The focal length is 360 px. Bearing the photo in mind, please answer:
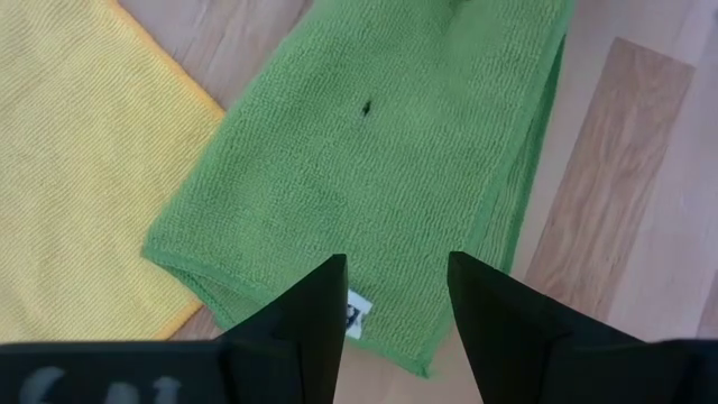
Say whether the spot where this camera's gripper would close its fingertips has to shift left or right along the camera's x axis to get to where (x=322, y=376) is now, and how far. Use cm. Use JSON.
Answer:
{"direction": "left", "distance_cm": 1.8}

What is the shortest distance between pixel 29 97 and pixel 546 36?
0.267m

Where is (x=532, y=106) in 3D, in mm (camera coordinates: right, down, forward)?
(85, -50, 180)

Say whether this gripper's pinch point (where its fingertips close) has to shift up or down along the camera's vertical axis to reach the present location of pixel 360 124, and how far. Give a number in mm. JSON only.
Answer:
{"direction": "up", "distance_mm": 61}

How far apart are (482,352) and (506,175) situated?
4.91 inches

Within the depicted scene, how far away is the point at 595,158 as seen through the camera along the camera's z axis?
0.625ft

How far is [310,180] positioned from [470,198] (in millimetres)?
83

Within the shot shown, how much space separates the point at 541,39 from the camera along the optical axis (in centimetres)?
17.7

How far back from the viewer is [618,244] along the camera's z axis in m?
0.187

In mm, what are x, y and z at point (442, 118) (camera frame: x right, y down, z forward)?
(42, -46, 189)

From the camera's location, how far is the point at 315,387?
68mm

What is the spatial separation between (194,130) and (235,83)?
0.108ft

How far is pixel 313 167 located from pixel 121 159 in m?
0.100

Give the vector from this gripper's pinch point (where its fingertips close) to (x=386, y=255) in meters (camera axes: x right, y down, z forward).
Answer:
(0.002, 0.006, 0.074)

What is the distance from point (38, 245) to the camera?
0.184m

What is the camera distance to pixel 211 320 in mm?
183

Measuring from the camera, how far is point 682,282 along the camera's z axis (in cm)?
18.5

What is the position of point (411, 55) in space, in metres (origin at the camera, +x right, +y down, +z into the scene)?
(0.025, -0.078, 0.189)

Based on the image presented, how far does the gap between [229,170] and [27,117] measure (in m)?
0.115

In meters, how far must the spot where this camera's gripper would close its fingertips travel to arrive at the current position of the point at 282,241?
0.089

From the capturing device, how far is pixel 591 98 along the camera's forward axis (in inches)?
7.61

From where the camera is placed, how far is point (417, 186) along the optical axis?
0.188 metres
